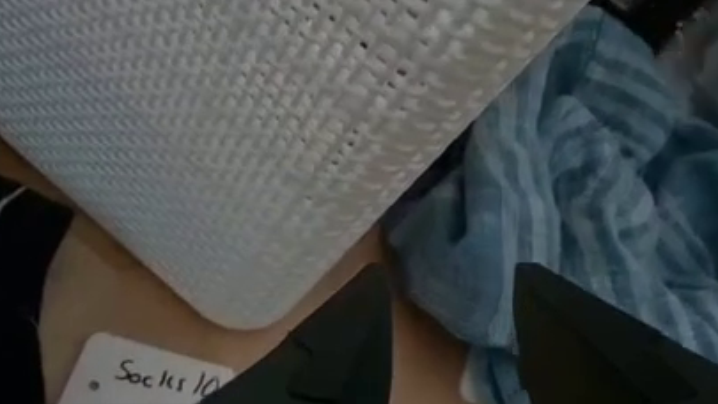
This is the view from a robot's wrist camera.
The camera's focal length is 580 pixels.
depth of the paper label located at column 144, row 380 ~0.191 m.
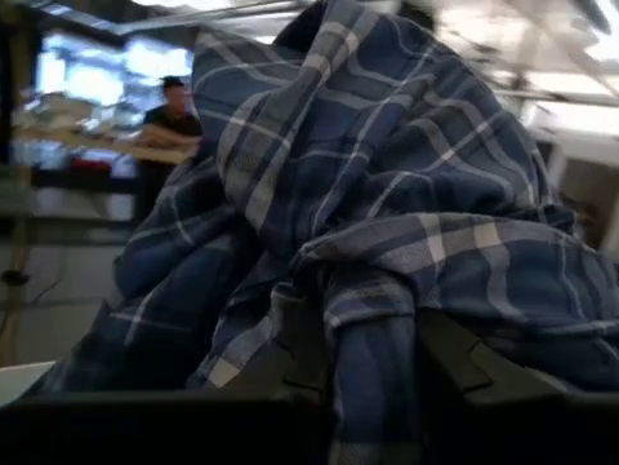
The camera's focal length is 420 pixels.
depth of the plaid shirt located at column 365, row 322 ~0.079 m.
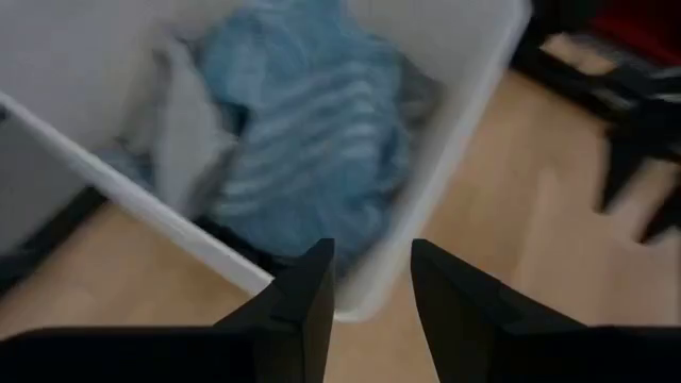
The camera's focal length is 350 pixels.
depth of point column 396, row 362 ~0.376 m.
